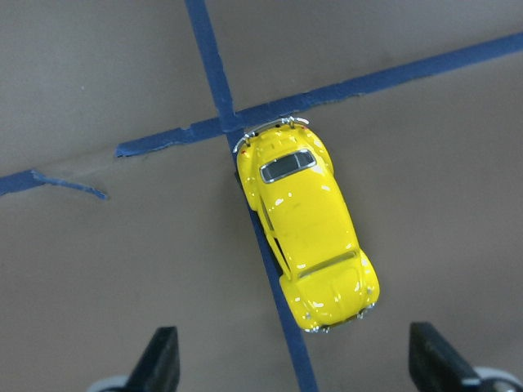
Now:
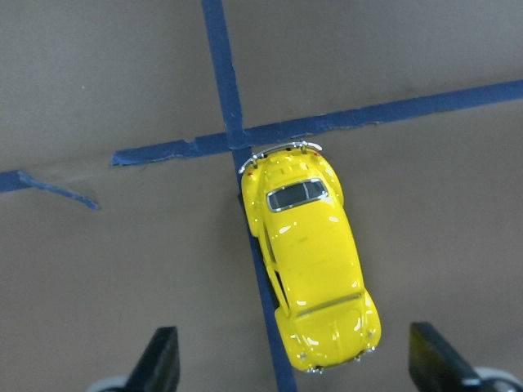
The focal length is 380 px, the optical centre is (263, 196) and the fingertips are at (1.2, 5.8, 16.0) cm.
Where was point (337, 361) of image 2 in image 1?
[340, 319]
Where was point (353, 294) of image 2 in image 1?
[348, 252]
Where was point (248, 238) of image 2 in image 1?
[248, 213]
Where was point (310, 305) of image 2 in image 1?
[309, 266]
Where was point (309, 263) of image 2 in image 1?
[304, 227]
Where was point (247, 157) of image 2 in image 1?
[240, 137]
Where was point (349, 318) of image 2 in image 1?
[347, 278]
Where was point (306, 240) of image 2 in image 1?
[299, 205]
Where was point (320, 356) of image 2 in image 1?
[325, 315]
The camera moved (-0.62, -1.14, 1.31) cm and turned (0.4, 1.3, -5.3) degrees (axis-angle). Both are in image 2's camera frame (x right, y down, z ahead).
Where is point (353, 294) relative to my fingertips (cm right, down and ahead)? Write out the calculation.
Match in image 1: (348, 252)
Lens distortion: small
Corrected for the turn = (348, 252) rotated by (-0.4, -1.3, 5.3) degrees = (333, 262)
Disparity in y = 262 - 294 = -32 px
Pixels from centre = 262 - 196 = 66 px
Depth = (focal length * move down - pixels from centre * move ahead) / disparity = (380 * (-1.14) - 66 * 1.31) / (-32) = (-433.2 - 86.46) / (-32) = -519.66 / (-32) = 16.2 cm
Right of the camera = (x - centre x) * depth / focal length = (353 - 263) * 16.2 / 380 = 3.8 cm
Down from the camera = (y - centre y) * depth / focal length = (294 - 196) * 16.2 / 380 = 4.2 cm
Offset = (right, down, depth) - fingertips = (3.8, 4.2, 16.2) - (1.2, 5.8, 16.0) = (2.6, -1.6, 0.2) cm
Between the fingers? maybe
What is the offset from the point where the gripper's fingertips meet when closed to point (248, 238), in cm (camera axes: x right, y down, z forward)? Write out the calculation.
Match in image 1: (248, 213)
Lens distortion: small
Corrected for the turn = (248, 213) rotated by (-0.4, -1.3, 5.3) degrees = (238, 214)
Disparity in y = 214 - 238 = -24 px
Pixels from centre = 214 - 196 = 18 px
Depth = (focal length * move down - pixels from centre * move ahead) / disparity = (380 * (-1.14) - 18 * 1.31) / (-24) = (-433.2 - 23.58) / (-24) = -456.78 / (-24) = 19.0 cm
Right of the camera = (x - centre x) * depth / focal length = (248 - 263) * 19.0 / 380 = -0.8 cm
Down from the camera = (y - centre y) * depth / focal length = (238 - 196) * 19.0 / 380 = 2.1 cm
Offset = (right, down, depth) - fingertips = (-0.8, 2.1, 19.0) - (1.2, 5.8, 16.0) = (-2.0, -3.7, 3.0) cm
Between the fingers? no
